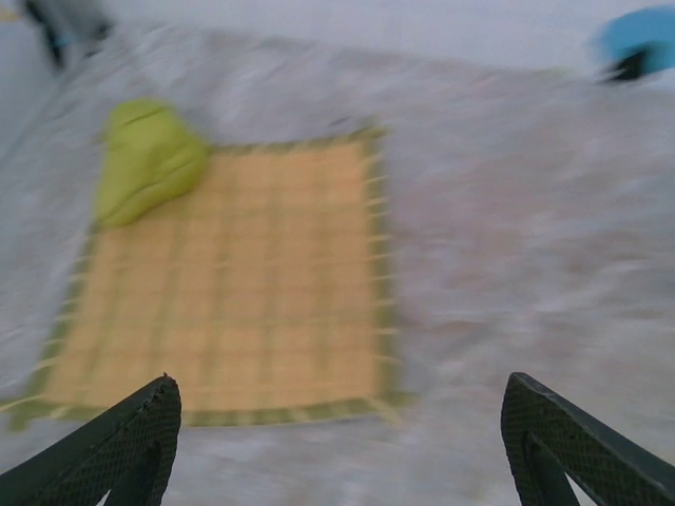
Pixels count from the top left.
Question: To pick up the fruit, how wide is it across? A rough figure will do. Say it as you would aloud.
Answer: six centimetres

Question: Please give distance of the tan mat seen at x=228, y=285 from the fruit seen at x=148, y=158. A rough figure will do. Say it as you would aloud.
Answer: ten centimetres

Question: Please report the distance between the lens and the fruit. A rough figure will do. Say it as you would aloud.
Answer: twenty-six centimetres

